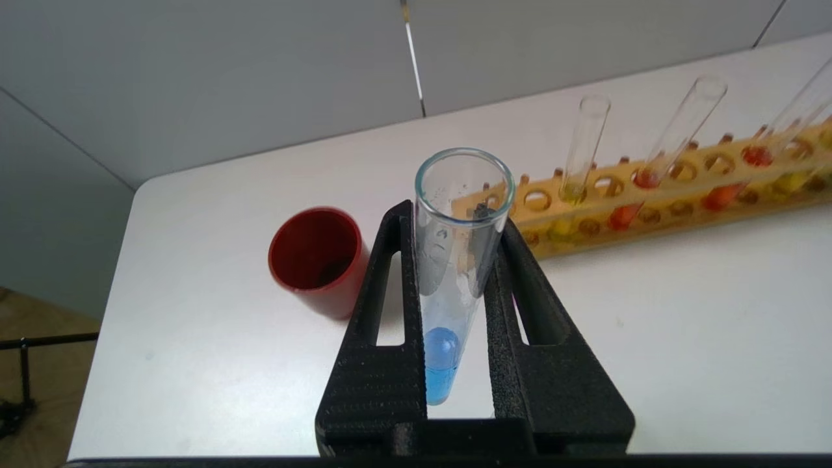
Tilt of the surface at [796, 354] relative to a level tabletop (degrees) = 0
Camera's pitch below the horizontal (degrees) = 60
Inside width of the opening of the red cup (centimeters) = 8
